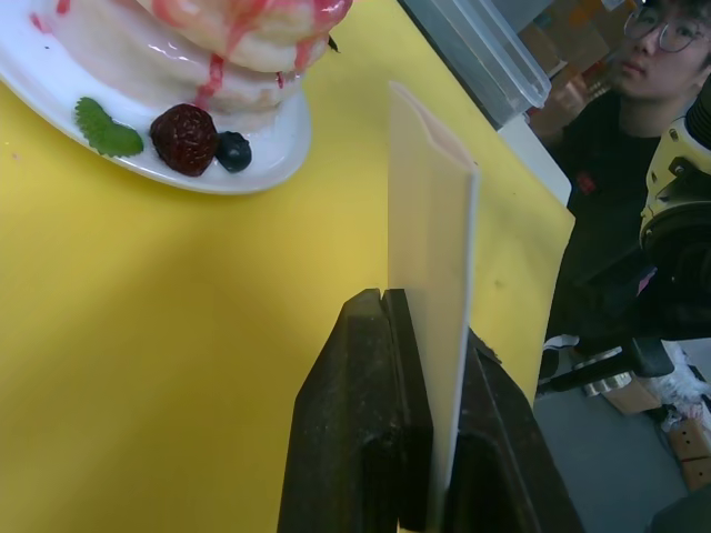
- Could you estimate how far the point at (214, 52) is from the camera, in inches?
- Maybe 4.5 inches.
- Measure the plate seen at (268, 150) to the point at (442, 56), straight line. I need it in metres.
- It comes to 0.350 metres.
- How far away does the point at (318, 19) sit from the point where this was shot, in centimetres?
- 11.9 centimetres from the camera.
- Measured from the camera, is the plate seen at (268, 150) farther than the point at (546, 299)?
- No
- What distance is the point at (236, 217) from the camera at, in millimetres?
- I'd estimate 145 millimetres.
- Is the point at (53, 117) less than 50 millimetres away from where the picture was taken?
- No
